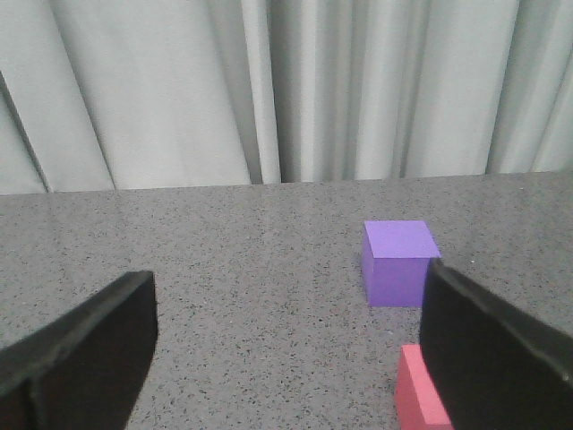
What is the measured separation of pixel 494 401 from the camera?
7.9 centimetres

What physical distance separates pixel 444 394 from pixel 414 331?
1.052 ft

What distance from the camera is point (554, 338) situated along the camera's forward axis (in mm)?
73

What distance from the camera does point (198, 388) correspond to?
1.159 ft

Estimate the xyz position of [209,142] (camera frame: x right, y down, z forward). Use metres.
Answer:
(-0.108, -0.073, 0.615)

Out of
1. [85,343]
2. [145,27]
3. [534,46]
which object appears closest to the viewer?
[85,343]

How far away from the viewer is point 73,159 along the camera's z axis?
608 millimetres

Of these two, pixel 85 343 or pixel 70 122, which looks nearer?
pixel 85 343

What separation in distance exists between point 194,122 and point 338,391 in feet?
1.30

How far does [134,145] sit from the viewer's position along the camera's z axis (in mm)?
620

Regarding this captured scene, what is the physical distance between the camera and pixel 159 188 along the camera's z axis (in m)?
0.64

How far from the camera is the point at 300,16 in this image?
1.826ft

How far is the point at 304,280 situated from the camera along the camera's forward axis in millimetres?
459

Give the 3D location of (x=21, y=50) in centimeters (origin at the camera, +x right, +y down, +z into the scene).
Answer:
(-31.8, -17.3, 53.0)

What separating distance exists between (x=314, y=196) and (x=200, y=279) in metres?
0.21

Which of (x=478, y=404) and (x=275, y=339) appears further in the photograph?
(x=275, y=339)

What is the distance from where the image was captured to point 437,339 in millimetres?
98

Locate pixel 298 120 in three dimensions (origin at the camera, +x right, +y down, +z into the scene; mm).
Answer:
(16, -107, 631)

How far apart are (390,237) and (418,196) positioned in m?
0.20

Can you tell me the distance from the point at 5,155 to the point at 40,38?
178mm

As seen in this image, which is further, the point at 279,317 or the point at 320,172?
the point at 320,172

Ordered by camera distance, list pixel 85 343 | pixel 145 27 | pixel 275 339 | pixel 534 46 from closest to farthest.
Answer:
pixel 85 343 → pixel 275 339 → pixel 145 27 → pixel 534 46

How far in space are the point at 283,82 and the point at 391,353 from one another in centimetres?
38.4
